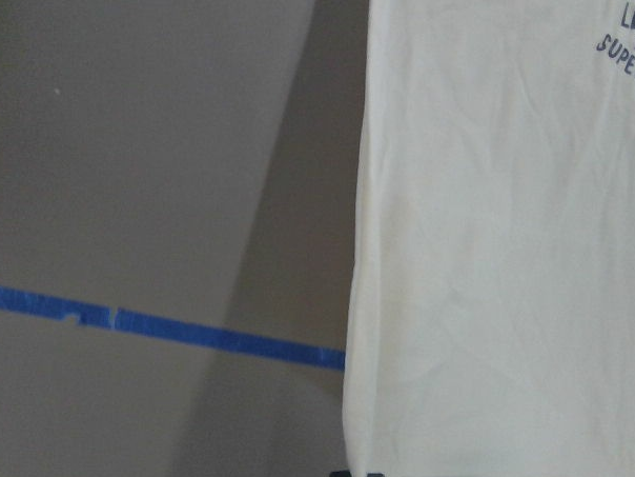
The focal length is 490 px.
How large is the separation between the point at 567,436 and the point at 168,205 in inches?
9.55

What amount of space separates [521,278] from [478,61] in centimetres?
11.6

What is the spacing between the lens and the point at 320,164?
0.780 feet

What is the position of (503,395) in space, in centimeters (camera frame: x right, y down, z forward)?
(9.6, 8.1, 25.2)

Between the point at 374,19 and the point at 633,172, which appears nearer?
the point at 374,19

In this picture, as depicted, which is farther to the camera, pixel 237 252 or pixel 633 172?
pixel 633 172

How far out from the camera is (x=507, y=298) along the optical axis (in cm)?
25.5

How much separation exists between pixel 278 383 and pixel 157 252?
8.7 centimetres

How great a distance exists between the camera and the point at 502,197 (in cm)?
25.6

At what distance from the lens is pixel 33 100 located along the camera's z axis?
0.700 ft

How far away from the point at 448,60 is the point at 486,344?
14.6cm

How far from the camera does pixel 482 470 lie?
246 mm

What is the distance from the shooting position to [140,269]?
0.23m

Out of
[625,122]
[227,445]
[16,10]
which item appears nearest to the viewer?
[16,10]

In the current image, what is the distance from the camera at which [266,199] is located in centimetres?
23.6

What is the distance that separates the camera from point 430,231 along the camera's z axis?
0.24 m

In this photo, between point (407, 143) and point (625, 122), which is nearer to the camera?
point (407, 143)

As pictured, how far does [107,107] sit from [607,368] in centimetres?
29.6

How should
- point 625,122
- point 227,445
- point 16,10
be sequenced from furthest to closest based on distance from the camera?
point 625,122, point 227,445, point 16,10

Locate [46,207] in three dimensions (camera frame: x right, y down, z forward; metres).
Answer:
(-0.120, -0.014, 0.219)

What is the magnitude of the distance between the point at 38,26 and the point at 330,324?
18.9 centimetres

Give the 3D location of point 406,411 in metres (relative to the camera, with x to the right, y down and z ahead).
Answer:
(0.042, 0.081, 0.230)

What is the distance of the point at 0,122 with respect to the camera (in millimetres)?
212
